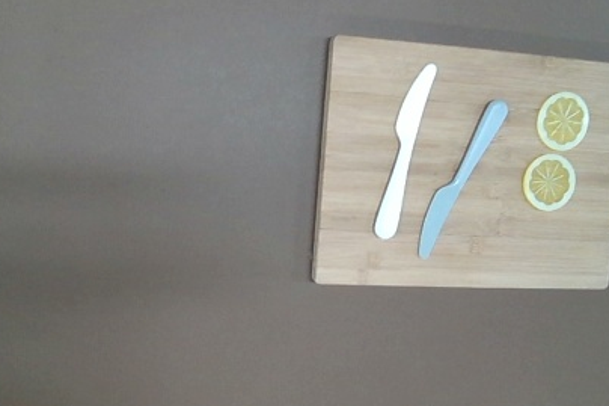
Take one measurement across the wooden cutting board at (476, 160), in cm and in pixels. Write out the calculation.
True span ≈ 23.5 cm
Edges: (466, 285), (485, 51)
Apparent span = √((485 - 466)² + (285 - 51)²) = 235 px
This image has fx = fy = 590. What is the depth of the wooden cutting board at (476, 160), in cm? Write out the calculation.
Depth = focal length × true span / apparent span = 590 × 23.5 / 235 = 59.0 cm
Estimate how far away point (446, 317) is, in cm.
61.4
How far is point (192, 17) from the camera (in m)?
0.530
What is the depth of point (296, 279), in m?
0.581
